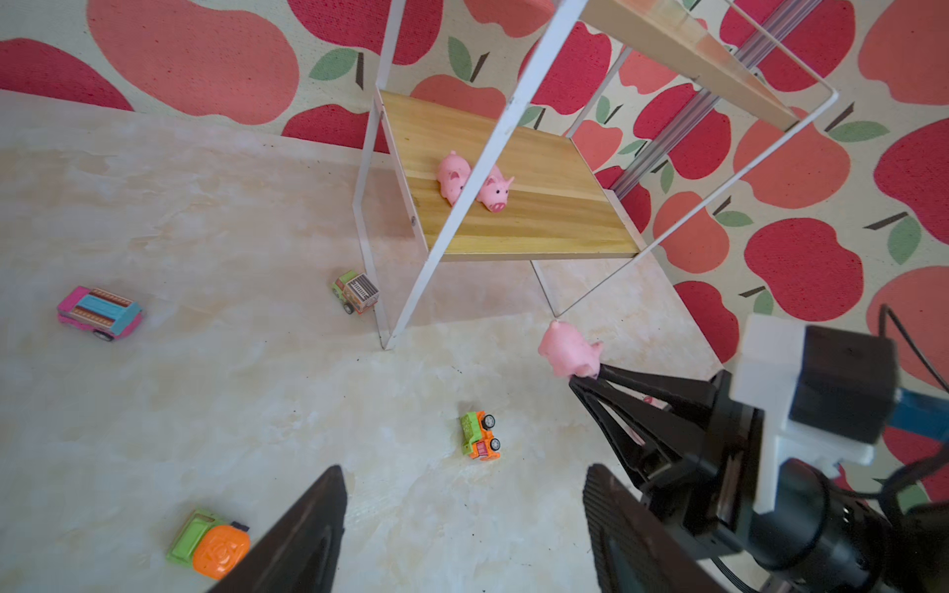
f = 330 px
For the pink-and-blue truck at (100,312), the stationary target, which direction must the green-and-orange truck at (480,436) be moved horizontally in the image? left
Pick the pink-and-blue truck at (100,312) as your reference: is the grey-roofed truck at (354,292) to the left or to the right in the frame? right
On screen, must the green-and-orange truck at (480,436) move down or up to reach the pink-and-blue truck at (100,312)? up
